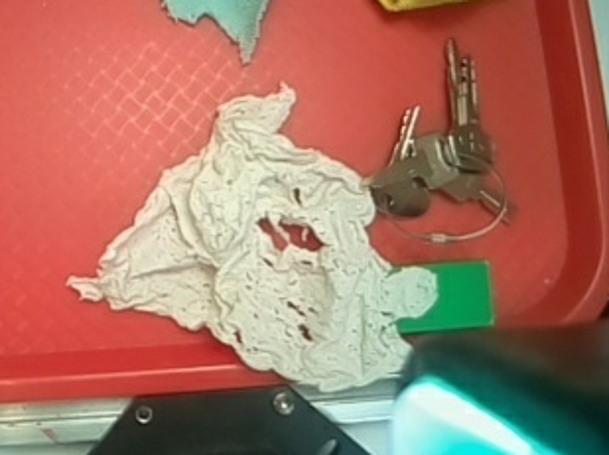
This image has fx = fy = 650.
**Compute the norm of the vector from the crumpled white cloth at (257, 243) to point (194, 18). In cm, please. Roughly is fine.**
The distance is about 10 centimeters.

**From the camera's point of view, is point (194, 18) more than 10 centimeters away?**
yes

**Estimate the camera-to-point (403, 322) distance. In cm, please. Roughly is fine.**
Maybe 30 centimeters.

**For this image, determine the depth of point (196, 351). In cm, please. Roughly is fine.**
About 28 centimeters.

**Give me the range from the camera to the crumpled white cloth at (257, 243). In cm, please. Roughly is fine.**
The crumpled white cloth at (257, 243) sits about 28 centimeters away.

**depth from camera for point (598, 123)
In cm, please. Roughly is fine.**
It's 31 centimeters away.

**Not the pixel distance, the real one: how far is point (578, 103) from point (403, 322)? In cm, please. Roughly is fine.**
I get 13 centimeters.

